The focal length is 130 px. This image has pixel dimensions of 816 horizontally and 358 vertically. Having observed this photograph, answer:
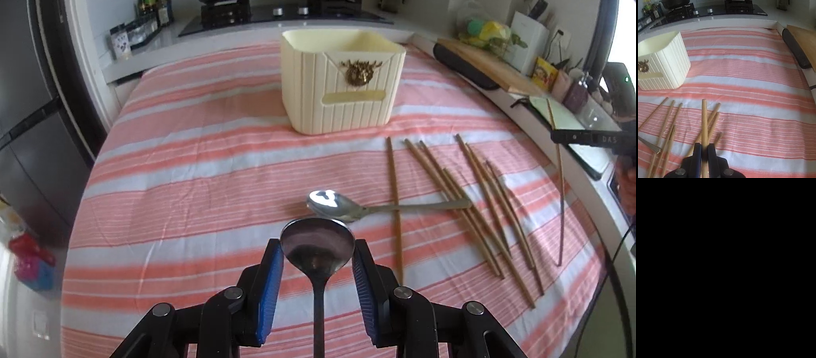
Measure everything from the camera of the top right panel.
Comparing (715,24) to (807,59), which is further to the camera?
(715,24)

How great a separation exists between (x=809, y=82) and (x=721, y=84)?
0.24 metres

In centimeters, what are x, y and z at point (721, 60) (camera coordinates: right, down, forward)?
(-1.7, -8.9, 39.9)

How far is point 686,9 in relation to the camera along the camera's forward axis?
77.5 centimetres

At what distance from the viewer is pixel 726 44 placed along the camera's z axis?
48.2 cm

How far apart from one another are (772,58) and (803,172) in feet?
1.11

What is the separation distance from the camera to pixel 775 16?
621mm

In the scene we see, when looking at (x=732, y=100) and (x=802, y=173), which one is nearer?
(x=802, y=173)

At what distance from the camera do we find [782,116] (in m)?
0.26

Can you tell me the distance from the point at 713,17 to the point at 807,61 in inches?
20.92

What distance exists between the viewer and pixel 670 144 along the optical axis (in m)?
0.22

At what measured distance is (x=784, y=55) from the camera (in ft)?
1.39

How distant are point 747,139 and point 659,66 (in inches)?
10.06

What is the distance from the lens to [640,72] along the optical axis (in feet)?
0.95

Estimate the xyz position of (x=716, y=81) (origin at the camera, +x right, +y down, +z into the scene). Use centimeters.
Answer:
(-2.8, -2.0, 33.5)

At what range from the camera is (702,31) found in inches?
24.17

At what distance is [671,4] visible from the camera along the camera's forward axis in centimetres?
71.8

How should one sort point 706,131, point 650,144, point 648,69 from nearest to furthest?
point 706,131 → point 650,144 → point 648,69

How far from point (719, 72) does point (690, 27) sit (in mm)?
433

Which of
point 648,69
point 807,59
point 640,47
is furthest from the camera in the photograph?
point 640,47

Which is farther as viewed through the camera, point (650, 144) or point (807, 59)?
point (807, 59)

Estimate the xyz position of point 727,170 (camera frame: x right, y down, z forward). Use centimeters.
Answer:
(0.2, 4.8, 6.4)

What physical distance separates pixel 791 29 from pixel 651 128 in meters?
0.59
